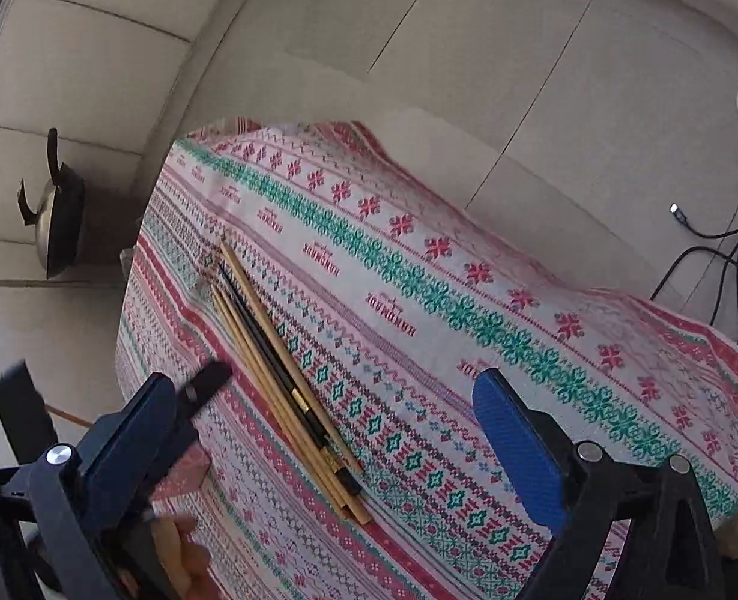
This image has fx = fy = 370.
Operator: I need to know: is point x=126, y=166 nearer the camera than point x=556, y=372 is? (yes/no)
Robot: No
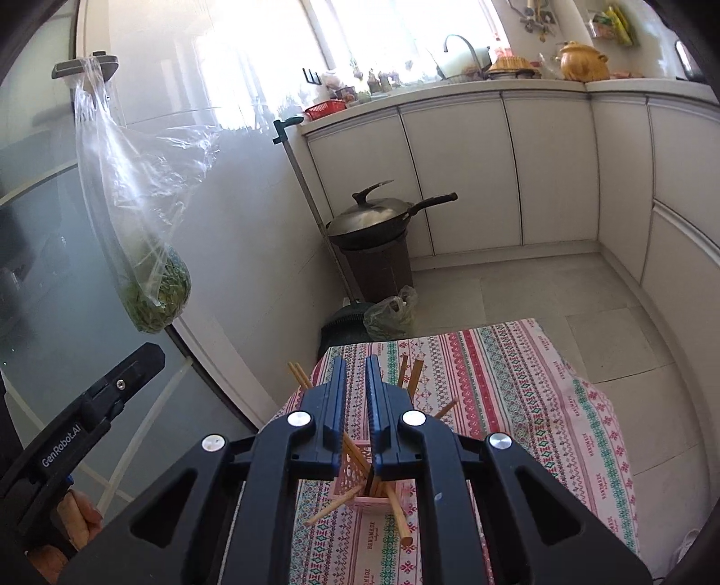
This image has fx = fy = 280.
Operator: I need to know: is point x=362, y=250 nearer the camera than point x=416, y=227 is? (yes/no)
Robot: Yes
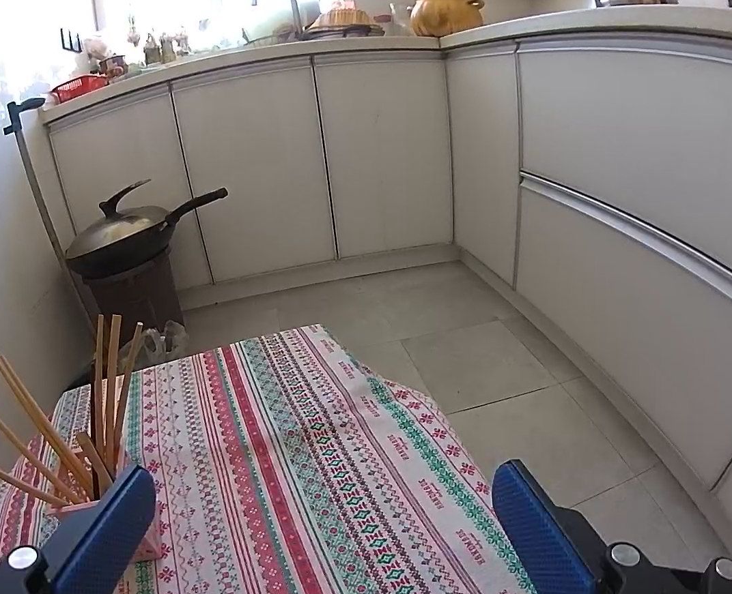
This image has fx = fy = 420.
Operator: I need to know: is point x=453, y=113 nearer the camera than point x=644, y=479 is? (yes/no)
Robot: No
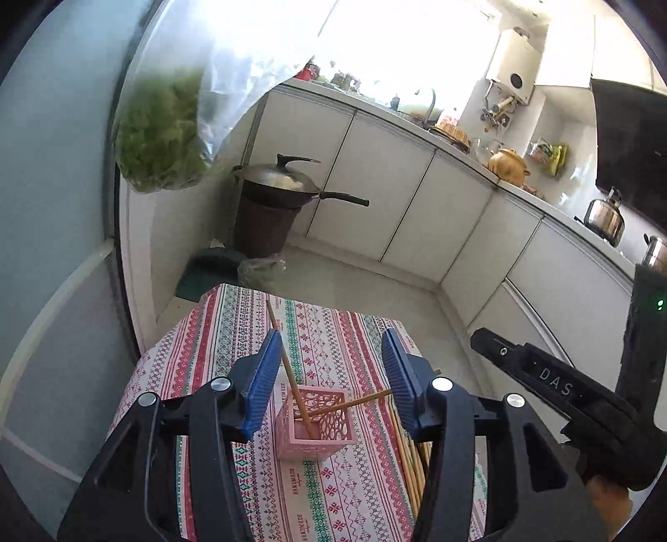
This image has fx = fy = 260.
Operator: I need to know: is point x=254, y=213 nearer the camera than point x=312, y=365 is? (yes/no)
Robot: No
